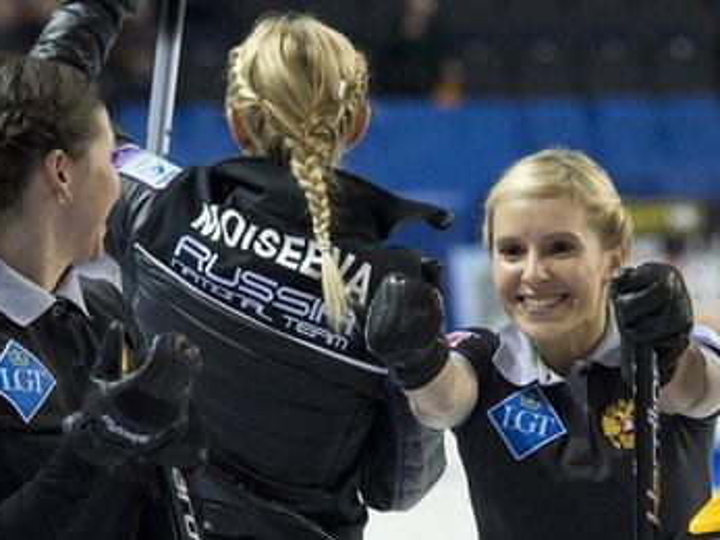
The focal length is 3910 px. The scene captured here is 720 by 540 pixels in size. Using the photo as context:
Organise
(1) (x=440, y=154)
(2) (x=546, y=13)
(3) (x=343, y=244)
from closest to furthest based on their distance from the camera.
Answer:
(3) (x=343, y=244) → (1) (x=440, y=154) → (2) (x=546, y=13)

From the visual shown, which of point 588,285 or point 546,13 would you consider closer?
point 588,285

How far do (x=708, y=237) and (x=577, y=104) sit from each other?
1708 mm

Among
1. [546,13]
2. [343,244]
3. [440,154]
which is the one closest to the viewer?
[343,244]

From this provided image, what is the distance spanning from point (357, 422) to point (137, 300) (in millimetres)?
523

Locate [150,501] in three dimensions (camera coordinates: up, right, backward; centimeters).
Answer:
(-35, -31, -588)

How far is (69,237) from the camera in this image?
589cm

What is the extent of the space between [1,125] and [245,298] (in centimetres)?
144

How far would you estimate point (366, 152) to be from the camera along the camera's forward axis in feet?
75.8

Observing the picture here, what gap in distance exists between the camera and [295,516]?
7.08 metres

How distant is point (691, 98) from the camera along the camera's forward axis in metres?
25.0

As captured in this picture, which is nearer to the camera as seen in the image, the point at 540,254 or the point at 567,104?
the point at 540,254

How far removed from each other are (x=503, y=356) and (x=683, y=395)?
46cm

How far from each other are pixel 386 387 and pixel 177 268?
441 mm

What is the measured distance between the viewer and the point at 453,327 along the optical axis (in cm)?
2185

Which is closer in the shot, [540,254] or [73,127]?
[73,127]

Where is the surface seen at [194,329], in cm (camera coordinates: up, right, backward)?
(-11, -30, -714)

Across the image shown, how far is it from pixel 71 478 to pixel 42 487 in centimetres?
4

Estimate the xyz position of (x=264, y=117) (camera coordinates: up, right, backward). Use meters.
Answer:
(0.28, -0.17, -7.07)

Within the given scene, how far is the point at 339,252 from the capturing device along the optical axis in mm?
6953

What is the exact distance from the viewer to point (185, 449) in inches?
216

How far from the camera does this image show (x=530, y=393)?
7197 mm

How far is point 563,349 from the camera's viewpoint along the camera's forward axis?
24.2 feet
